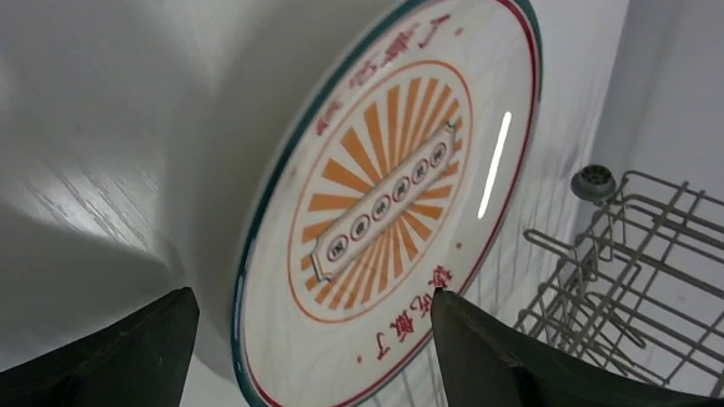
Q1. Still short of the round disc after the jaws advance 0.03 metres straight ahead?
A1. Yes

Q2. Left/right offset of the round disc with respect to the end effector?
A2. 0.031 metres right

